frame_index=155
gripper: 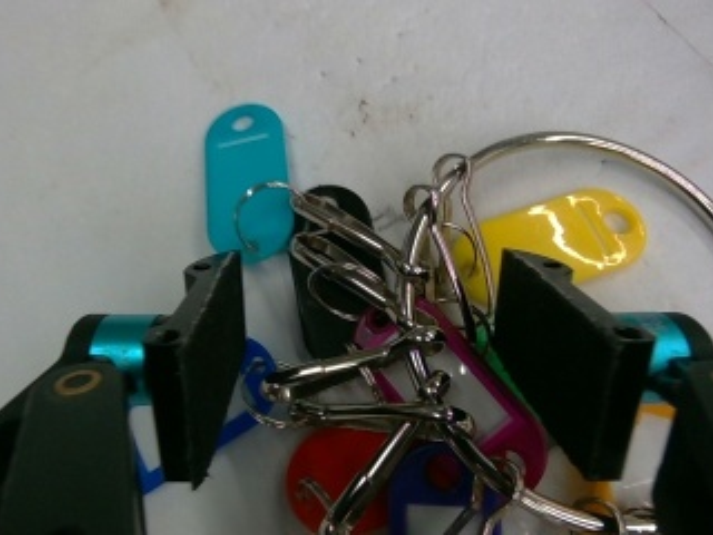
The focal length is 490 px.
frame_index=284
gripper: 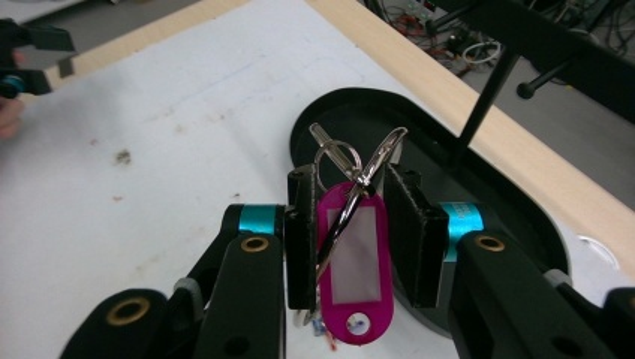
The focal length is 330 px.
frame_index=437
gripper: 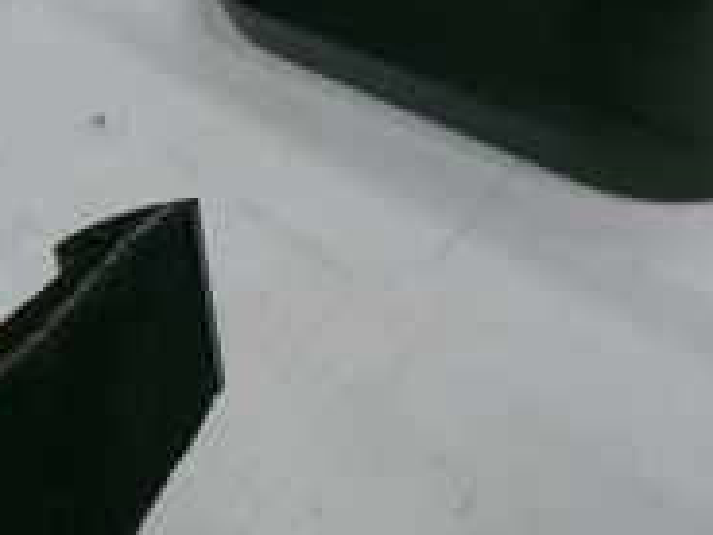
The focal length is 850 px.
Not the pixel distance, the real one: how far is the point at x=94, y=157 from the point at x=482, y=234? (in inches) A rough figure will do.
The distance from the point at x=94, y=157 to the point at x=482, y=234 is 7 inches.

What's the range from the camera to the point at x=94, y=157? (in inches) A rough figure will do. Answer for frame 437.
Looking through the camera, the point at x=94, y=157 is about 14 inches away.

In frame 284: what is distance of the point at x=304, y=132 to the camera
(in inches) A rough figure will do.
The distance between the lens and the point at x=304, y=132 is 15 inches.

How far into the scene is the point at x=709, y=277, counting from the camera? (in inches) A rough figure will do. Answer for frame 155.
The camera is separated from the point at x=709, y=277 by 5 inches.

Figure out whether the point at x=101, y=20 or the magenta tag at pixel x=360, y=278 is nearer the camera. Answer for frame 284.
In the depth comparison of the magenta tag at pixel x=360, y=278 and the point at x=101, y=20, the closer one is the magenta tag at pixel x=360, y=278.

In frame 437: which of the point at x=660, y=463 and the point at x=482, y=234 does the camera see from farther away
When the point at x=660, y=463 and the point at x=482, y=234 are compared by camera distance, the farther is the point at x=482, y=234.

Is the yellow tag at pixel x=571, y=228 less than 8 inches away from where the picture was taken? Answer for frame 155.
yes

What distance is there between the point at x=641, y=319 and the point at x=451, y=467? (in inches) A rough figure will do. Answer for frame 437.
Going straight from the point at x=641, y=319 to the point at x=451, y=467 covers 3 inches.

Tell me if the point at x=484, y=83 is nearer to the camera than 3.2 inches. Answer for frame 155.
no

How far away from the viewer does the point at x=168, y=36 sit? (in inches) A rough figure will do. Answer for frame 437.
Along the camera's viewing axis, the point at x=168, y=36 is 15 inches out.

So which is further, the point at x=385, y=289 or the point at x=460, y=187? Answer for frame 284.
Comparing the point at x=460, y=187 and the point at x=385, y=289, the more distant object is the point at x=460, y=187.

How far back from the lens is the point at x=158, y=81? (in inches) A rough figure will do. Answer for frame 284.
From where the picture was taken, the point at x=158, y=81 is about 18 inches away.

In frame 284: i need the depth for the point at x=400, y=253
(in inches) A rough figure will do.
The distance between the camera and the point at x=400, y=253 comes out to 4 inches.

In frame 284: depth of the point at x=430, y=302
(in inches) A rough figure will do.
Measured from the camera, the point at x=430, y=302 is 3 inches away.

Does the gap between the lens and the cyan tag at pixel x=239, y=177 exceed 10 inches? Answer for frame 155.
no

